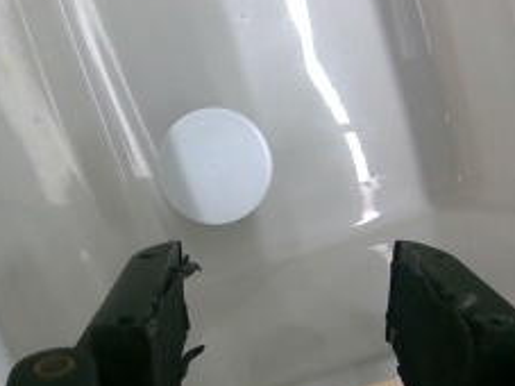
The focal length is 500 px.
Ignore everything else; how wide is the small white disc? Give it in cm. The small white disc: about 4.0 centimeters.
The small white disc — depth? Give it in cm. About 17.2 centimeters.
